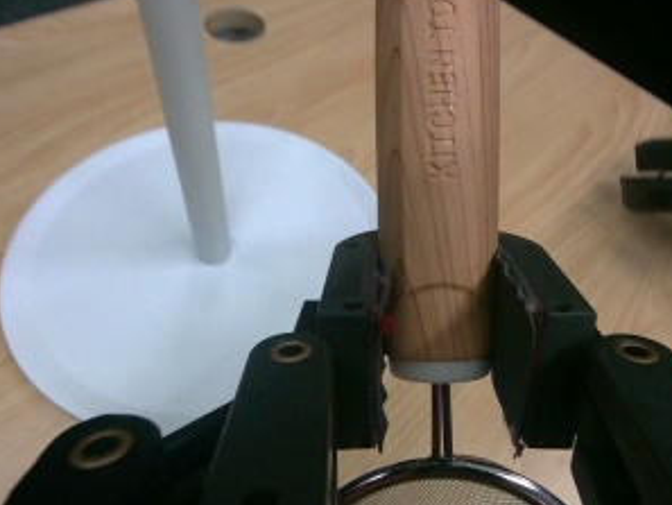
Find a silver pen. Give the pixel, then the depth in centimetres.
I don't see a silver pen.

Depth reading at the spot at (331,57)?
The camera's distance to the spot at (331,57) comes out to 41.1cm.

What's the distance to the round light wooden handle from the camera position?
The camera sees the round light wooden handle at a depth of 9.1cm.

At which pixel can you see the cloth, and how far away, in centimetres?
The camera can't see the cloth from here.

